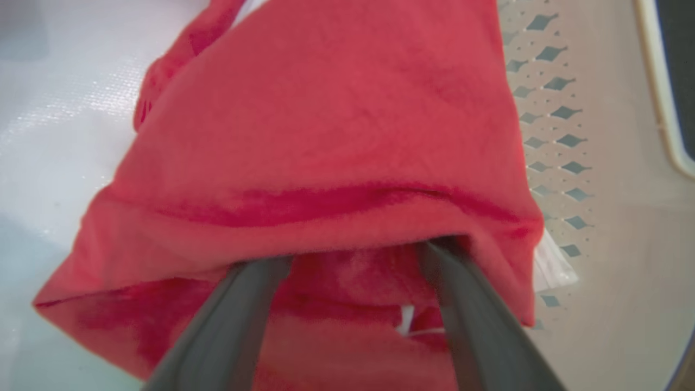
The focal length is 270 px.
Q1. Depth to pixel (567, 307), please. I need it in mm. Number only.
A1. 113

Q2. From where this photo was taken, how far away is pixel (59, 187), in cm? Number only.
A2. 9.9

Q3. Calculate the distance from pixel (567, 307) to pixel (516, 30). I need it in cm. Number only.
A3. 12.2

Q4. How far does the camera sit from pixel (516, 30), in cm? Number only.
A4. 10.6

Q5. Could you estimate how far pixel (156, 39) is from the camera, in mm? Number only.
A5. 101

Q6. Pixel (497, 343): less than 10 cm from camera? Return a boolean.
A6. true

